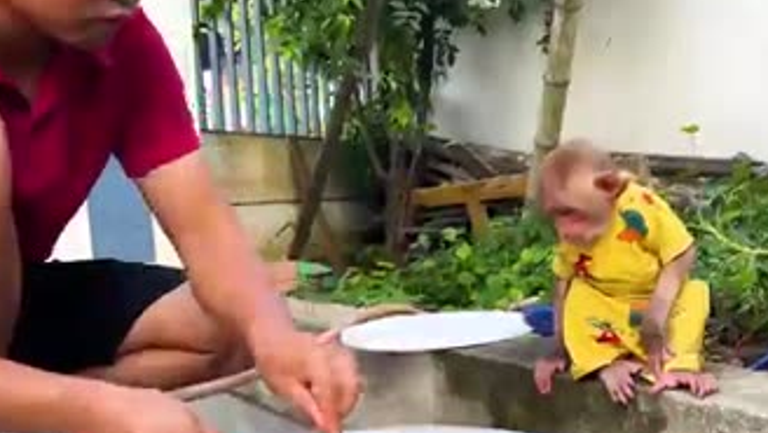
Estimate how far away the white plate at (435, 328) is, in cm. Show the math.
Edge pixels: (341, 341), (525, 321)
Physical size ≈ 30.6 cm
Size in the image = √((525 − 341)² + (341 − 321)²) = 185 px
Focal length ≈ 1190 px
Depth = focal length × physical size ÷ size in the image = 1190 × 30.6 ÷ 185 = 196.8 cm
